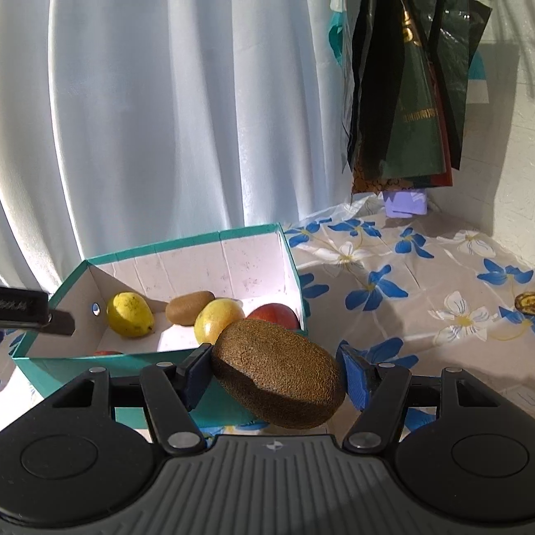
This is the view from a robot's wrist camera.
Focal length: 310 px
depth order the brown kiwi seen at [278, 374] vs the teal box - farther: teal box
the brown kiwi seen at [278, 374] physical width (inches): 1.5
